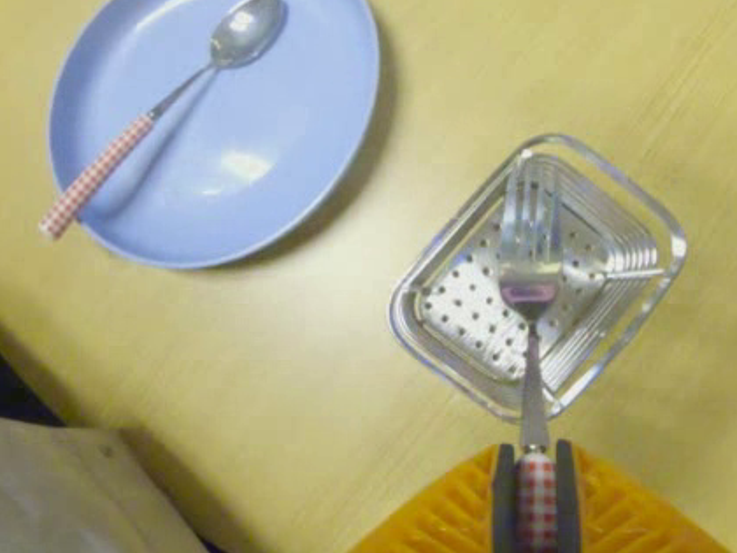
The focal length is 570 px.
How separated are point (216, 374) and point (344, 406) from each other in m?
0.078

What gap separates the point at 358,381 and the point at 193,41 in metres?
0.251

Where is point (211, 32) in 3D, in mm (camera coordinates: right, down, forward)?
(-108, -165, 320)

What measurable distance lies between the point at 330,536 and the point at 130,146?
27.4 centimetres

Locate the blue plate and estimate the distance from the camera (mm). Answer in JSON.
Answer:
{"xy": [283, 153], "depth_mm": 311}

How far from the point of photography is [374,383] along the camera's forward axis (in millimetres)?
308

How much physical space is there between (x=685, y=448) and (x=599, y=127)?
218mm

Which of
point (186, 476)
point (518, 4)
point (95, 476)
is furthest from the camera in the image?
point (186, 476)

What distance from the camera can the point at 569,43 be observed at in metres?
0.293

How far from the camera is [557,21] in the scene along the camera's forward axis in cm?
29.5

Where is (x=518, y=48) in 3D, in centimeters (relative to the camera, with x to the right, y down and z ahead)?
(8.0, -15.1, 29.9)

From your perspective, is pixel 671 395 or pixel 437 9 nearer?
pixel 671 395

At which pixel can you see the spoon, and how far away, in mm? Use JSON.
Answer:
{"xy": [179, 92], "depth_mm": 318}

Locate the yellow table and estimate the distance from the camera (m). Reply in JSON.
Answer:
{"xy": [530, 13], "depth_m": 0.298}

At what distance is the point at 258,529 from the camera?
32.0 cm

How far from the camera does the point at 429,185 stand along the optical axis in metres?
0.306

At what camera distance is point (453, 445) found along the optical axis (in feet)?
0.984

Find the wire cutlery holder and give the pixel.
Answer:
(618, 215)

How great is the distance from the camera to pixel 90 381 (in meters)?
0.341

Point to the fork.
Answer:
[530,274]

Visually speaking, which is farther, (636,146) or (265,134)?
(265,134)

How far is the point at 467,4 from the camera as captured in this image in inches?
12.02
